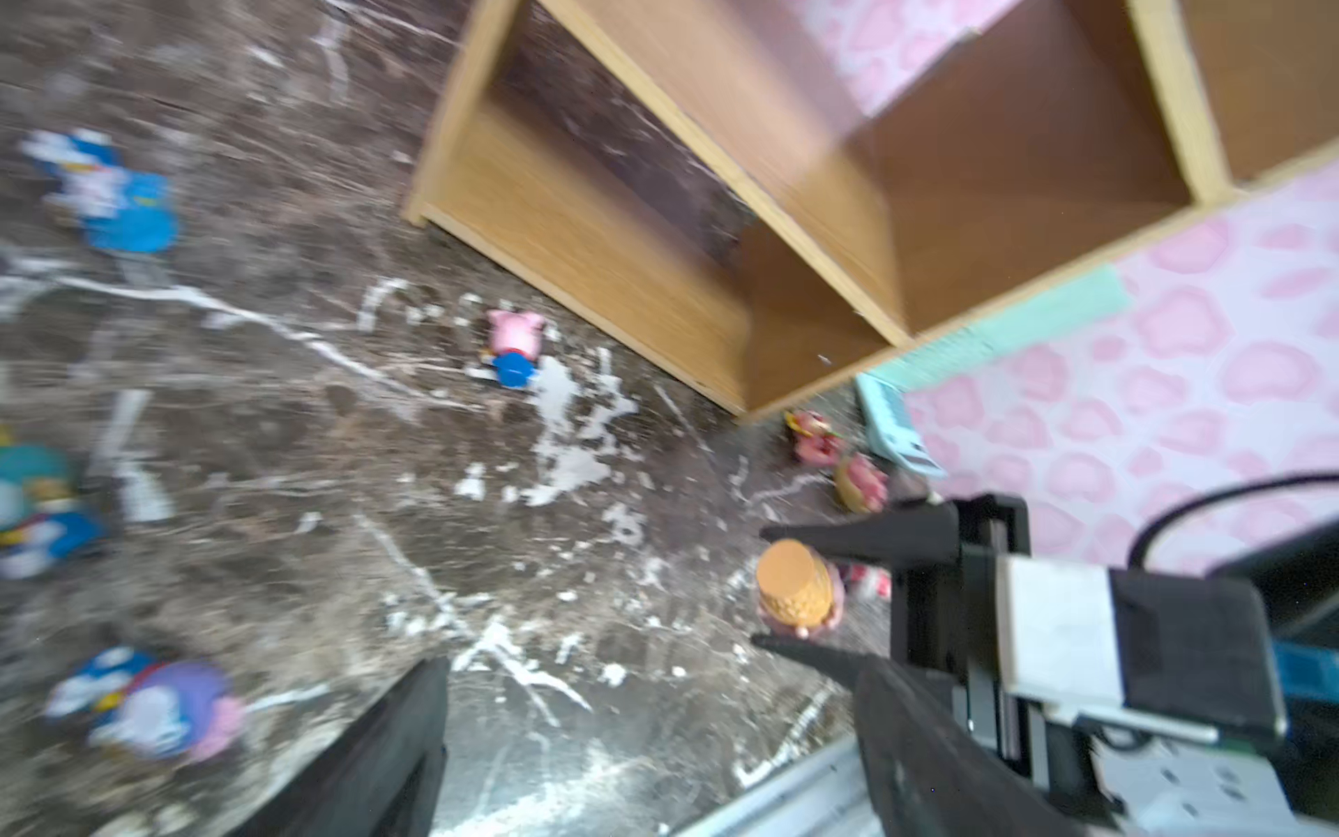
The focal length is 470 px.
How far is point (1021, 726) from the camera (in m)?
0.172
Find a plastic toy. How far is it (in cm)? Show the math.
Pixel: (820, 446)
Endpoints: (808, 410), (824, 466)
Size in pixels = √((824 − 808)² + (466 − 410)²) = 58 px
Real size ≈ 5.8 cm
Distance = focal length × real size / size in pixels = 470 × 5.8 / 58 = 47.0 cm
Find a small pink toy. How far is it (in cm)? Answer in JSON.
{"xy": [513, 341], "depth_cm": 30.4}
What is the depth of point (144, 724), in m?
0.160
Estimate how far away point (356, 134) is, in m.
0.304
